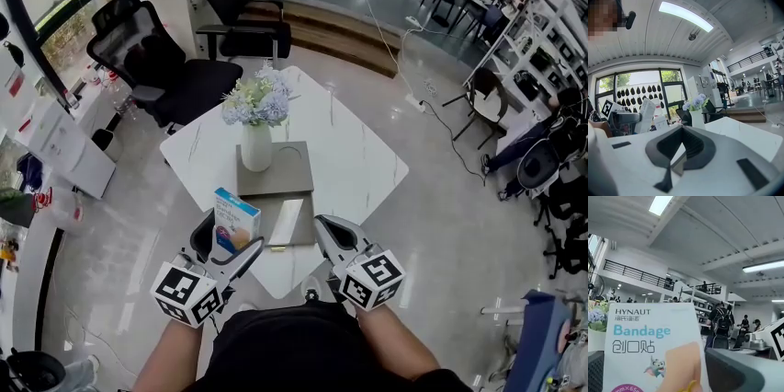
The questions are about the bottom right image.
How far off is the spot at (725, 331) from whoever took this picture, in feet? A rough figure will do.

~7 feet

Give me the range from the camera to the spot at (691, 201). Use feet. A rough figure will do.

~5 feet

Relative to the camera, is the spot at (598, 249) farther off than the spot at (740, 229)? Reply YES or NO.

YES

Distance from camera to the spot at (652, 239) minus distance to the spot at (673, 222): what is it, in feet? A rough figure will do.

~1 foot

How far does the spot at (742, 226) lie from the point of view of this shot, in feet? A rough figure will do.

~6 feet

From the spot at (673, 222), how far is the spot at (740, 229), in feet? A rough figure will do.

~4 feet

